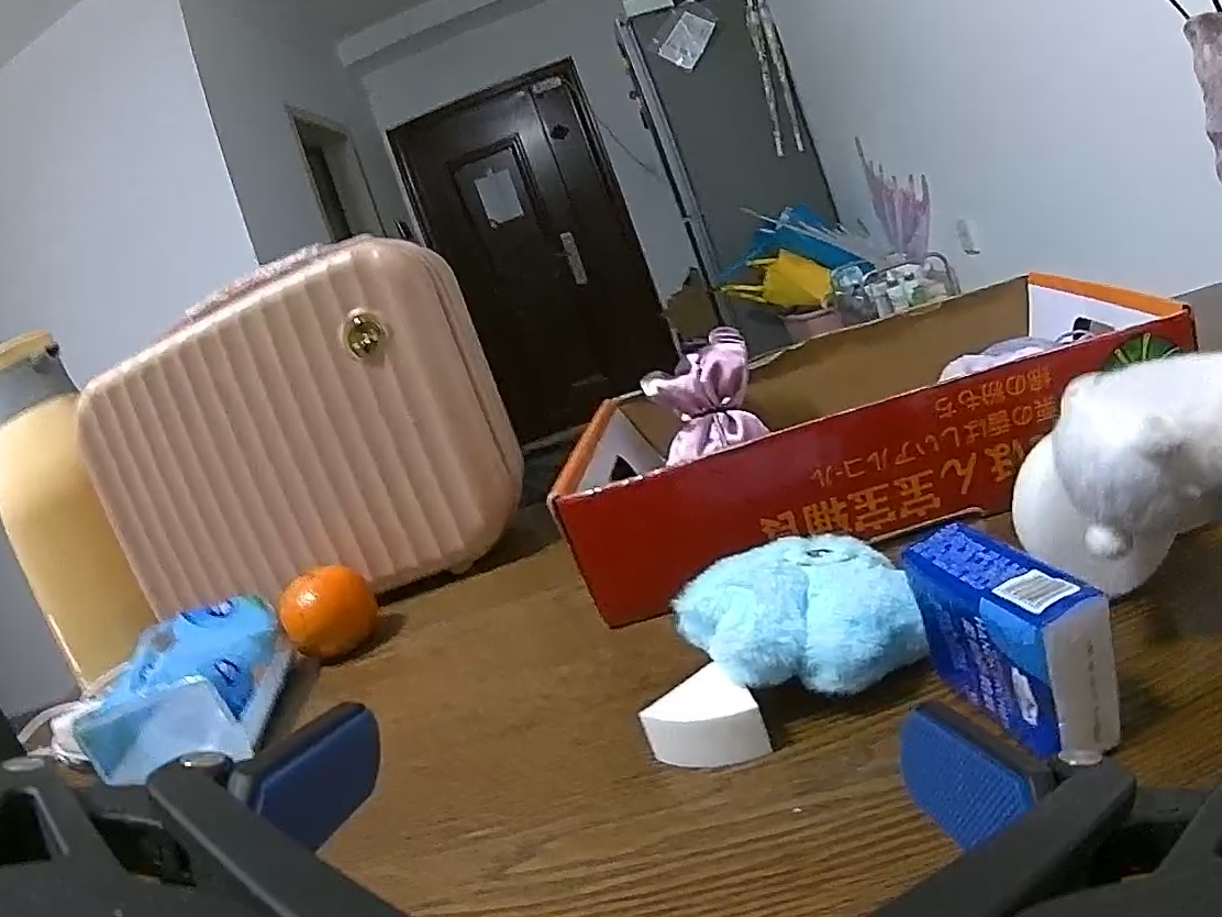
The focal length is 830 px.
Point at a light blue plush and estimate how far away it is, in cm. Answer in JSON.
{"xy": [796, 614], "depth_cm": 27.5}
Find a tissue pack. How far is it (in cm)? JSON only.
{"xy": [179, 693], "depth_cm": 36.9}
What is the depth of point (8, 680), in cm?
295.3
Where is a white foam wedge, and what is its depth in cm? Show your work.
Pixel: (707, 726)
Edge pixels: (685, 681), (720, 766)
Size in pixels = √((720 − 685)² + (766 − 681)²) = 92 px
Physical size ≈ 3.2 cm
Distance = focal length × physical size / size in pixels = 830 × 3.2 / 92 = 28.9 cm
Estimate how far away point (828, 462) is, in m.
0.360
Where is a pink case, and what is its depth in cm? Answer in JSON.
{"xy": [297, 421], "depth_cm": 51.2}
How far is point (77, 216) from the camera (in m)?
2.385
